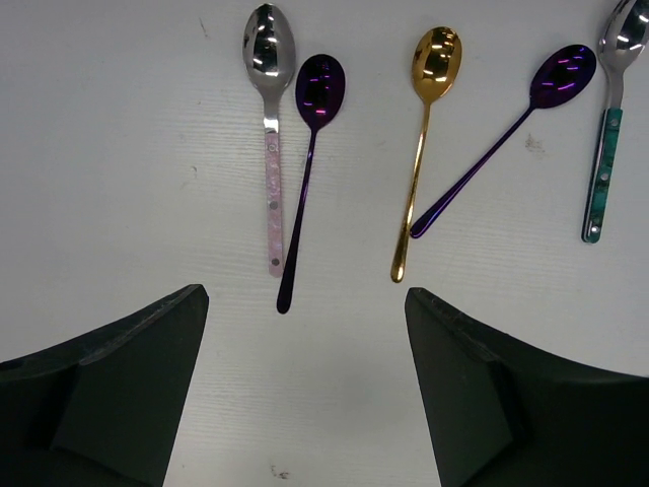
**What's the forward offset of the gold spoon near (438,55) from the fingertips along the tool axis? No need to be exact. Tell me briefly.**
9 inches along the approach axis.

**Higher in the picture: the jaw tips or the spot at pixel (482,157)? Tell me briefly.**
The spot at pixel (482,157) is higher in the picture.

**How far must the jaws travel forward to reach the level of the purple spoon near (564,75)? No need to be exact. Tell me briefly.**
Roughly 9 inches.

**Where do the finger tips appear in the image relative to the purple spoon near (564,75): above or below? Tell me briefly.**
The finger tips appear below the purple spoon near (564,75) in the image.

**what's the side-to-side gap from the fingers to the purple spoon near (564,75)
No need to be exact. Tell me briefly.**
Best guess: 8 inches right.

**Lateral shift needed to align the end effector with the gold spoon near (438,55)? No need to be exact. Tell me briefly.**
It comes to 4 inches right.

